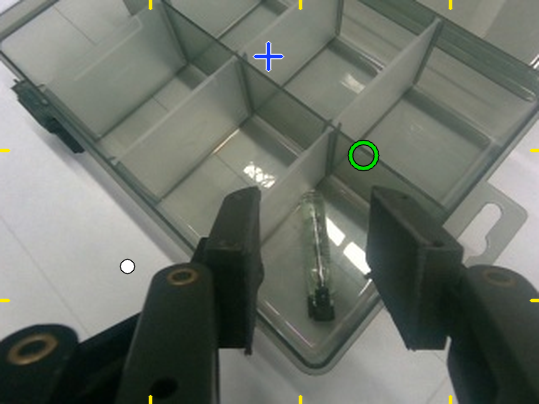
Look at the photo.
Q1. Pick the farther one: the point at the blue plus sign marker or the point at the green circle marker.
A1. point at the blue plus sign marker

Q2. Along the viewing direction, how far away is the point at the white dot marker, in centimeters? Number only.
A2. 16.1

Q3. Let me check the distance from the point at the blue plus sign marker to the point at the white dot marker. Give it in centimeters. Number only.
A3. 10.9

